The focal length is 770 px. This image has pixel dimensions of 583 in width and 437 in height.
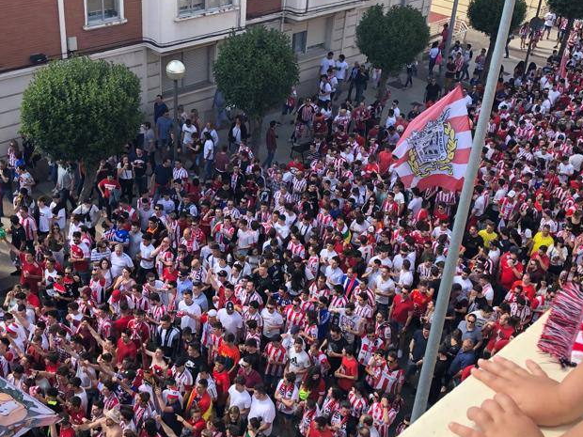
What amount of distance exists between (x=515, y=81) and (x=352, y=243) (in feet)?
48.5

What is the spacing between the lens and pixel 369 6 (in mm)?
28384

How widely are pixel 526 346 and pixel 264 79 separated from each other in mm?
17495

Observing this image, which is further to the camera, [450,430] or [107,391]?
[107,391]

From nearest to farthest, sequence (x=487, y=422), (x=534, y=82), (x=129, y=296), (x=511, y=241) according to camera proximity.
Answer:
(x=487, y=422), (x=129, y=296), (x=511, y=241), (x=534, y=82)

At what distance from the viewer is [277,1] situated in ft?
81.4

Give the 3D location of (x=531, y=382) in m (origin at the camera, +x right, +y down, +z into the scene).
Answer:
(0.75, 0.52, 2.43)

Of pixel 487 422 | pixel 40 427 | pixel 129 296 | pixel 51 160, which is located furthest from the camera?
pixel 51 160

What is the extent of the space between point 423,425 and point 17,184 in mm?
16980

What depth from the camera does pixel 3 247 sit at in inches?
671

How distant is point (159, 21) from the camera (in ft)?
68.4

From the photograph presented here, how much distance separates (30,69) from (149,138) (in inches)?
132

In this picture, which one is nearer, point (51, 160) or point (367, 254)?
point (367, 254)

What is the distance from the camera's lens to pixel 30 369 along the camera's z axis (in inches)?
419

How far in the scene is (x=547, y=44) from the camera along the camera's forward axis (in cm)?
3678

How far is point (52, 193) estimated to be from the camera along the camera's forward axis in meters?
19.2

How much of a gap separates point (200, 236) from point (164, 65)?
9804 mm

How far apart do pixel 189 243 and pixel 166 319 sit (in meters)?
2.37

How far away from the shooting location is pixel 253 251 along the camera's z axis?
547 inches

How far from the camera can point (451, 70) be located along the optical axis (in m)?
28.5

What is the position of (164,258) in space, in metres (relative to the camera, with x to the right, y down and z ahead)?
(-2.20, 0.70, 13.23)

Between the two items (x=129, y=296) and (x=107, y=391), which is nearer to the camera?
(x=107, y=391)

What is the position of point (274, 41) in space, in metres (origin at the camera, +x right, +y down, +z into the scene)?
(-0.46, -4.62, 20.30)
